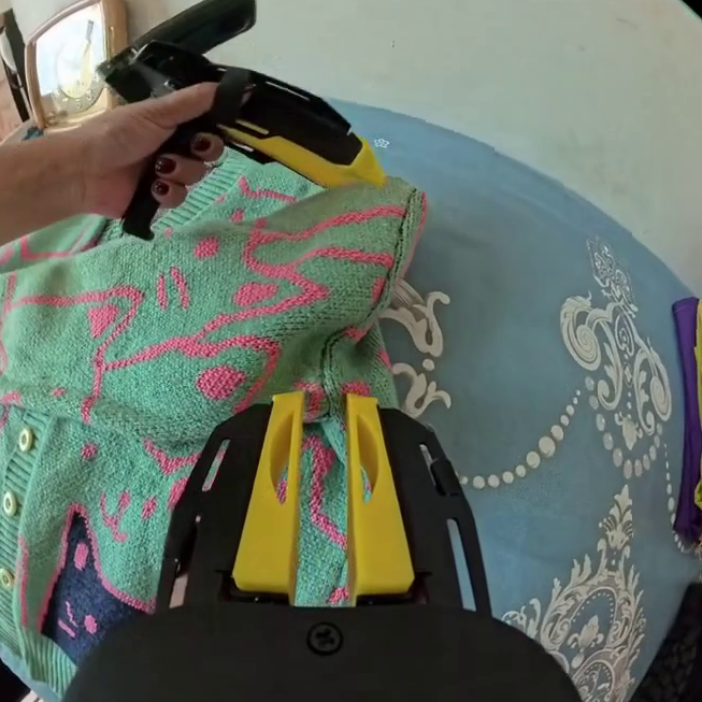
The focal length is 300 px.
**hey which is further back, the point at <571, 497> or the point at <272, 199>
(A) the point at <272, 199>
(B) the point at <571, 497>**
(A) the point at <272, 199>

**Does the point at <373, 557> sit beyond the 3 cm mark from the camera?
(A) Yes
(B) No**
(A) Yes

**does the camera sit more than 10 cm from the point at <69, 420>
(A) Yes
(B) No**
(A) Yes

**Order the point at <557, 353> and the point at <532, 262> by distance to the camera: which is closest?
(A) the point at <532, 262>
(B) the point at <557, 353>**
(B) the point at <557, 353>

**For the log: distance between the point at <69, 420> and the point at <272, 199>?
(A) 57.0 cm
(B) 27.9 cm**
(B) 27.9 cm

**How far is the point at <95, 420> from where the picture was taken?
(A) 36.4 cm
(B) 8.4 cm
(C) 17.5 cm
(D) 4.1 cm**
(C) 17.5 cm

